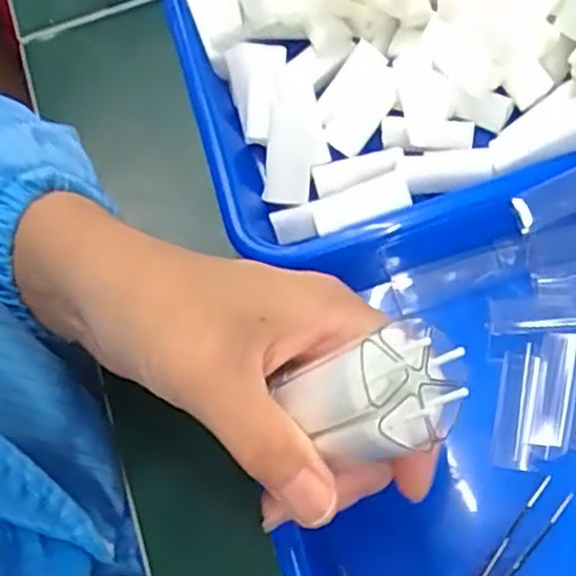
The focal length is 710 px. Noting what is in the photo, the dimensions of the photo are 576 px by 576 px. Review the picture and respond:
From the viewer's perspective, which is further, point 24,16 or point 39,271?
point 24,16

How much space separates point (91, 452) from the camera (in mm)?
304

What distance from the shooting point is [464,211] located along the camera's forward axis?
0.321m

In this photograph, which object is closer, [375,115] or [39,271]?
[39,271]

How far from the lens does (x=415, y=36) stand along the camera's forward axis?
0.372m

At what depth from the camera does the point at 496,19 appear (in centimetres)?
34.6

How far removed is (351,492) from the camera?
0.234 m

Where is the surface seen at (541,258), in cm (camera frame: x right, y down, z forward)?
(11.7, -1.4, 31.5)

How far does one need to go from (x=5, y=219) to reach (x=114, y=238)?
41 millimetres

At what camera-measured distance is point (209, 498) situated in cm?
34.6

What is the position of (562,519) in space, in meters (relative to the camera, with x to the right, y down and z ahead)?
(0.113, 0.095, 0.271)

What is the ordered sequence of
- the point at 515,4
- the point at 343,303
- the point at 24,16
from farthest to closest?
the point at 24,16
the point at 515,4
the point at 343,303

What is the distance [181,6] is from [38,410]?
22.8 centimetres

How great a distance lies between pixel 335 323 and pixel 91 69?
0.292 m

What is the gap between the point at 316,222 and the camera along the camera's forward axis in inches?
13.13

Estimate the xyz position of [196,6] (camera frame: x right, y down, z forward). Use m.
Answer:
(-0.043, -0.143, 0.402)

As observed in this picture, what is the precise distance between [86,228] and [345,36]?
17.8cm

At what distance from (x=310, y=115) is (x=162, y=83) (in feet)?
0.443

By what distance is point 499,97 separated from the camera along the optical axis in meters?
0.351

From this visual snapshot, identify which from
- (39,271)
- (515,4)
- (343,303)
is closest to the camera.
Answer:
(343,303)

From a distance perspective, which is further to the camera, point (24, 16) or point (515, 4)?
point (24, 16)

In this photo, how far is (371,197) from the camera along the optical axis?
32.5 centimetres

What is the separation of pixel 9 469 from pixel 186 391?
64 mm
